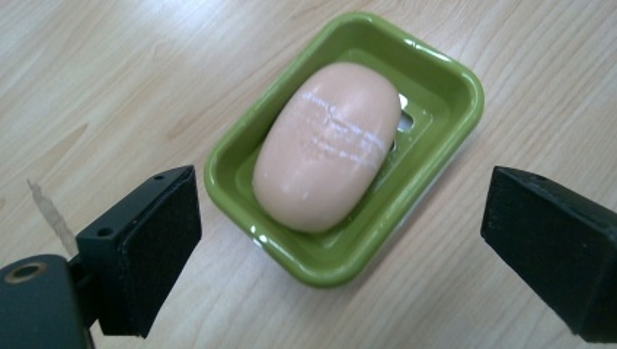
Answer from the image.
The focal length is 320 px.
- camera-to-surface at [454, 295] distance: 160 mm
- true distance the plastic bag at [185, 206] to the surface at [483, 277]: plastic bag not visible
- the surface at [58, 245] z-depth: 196 mm
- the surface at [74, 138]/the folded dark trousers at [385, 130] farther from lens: not in this picture
